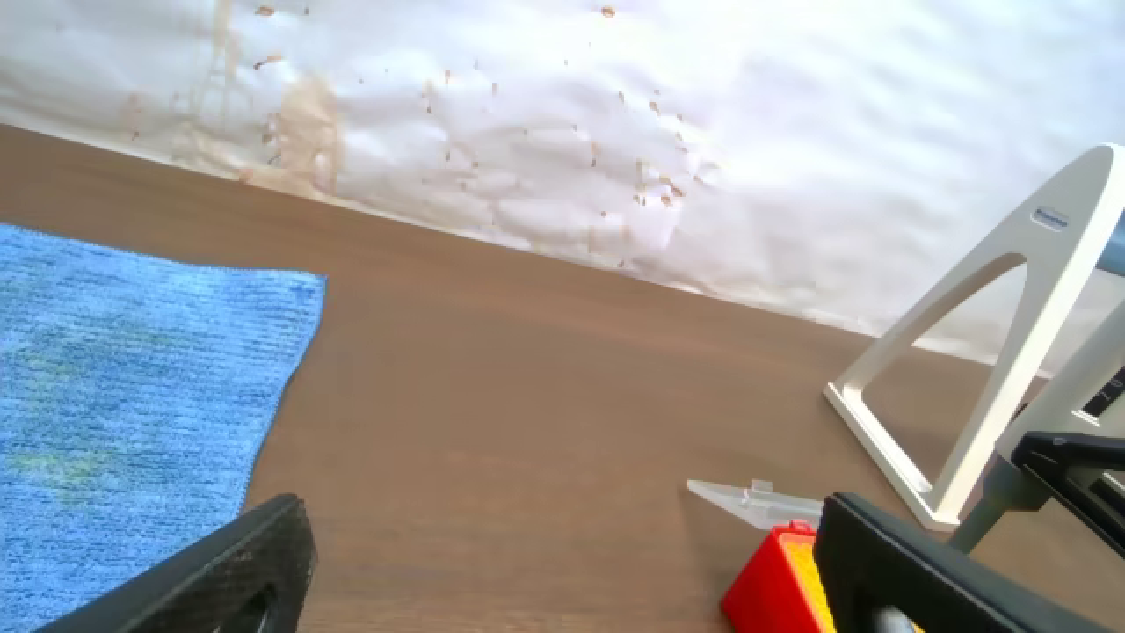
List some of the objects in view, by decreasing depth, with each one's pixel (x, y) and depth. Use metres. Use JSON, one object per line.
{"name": "clear plastic piece", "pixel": [756, 505], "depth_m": 0.384}
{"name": "white plastic stand", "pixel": [1062, 229], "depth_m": 0.380}
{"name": "blue cloth", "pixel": [139, 394], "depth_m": 0.298}
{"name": "red and yellow box", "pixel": [779, 589], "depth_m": 0.265}

